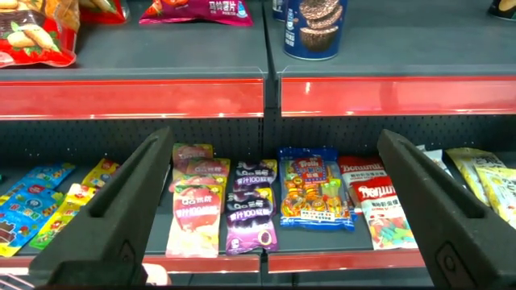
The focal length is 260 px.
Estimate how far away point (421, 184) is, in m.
0.094
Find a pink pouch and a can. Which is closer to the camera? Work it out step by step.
Pink pouch: pixel (174, 13), depth ≈ 38.4 cm
Can: pixel (314, 23), depth ≈ 27.0 cm
Compare the depths: 27.0 < 38.4
Closer: can
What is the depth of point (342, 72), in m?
0.269
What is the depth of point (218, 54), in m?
0.307
